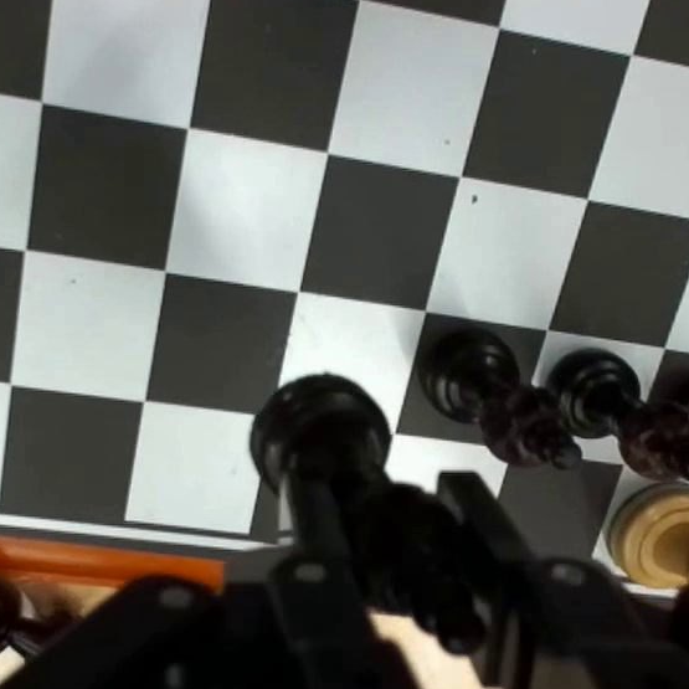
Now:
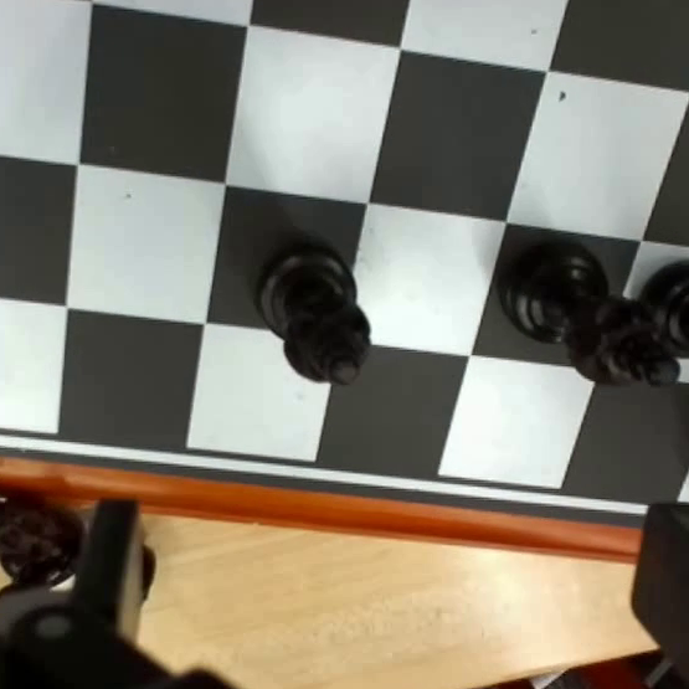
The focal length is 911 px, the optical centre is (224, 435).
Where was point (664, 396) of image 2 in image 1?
[572, 474]
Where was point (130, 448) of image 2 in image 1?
[69, 521]
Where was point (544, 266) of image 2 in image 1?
[461, 352]
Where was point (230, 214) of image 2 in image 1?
[169, 299]
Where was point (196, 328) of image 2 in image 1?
[136, 406]
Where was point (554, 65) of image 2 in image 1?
[466, 171]
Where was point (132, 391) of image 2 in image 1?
[72, 466]
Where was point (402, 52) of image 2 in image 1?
[330, 157]
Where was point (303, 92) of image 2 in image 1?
[238, 190]
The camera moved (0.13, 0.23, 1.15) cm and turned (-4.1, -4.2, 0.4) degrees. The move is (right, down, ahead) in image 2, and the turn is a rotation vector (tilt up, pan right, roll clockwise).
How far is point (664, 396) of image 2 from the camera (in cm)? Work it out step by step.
In image 1: (572, 474)
Lens distortion: small
Without the rotation = (572, 474) rotated by (4.1, 4.2, -0.4) degrees = (651, 406)
Shift in x = 651 - 664 = -13 px
Pixels from centre = 651 - 224 = 427 px
Depth = (focal length · move right - pixels from centre · move ahead) / shift = (911 · 0.13 - 427 · 1.15) / (-13) = (118.43 - 491.05) / (-13) = -372.62 / (-13) = 28.7 cm
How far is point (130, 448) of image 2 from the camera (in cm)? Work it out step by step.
In image 1: (69, 521)
Lens distortion: small
Without the rotation = (69, 521) rotated by (4.1, 4.2, -0.4) degrees = (138, 456)
Shift in x = 138 - 130 = 8 px, too small to triangulate
Depth ≈ 27.9 cm
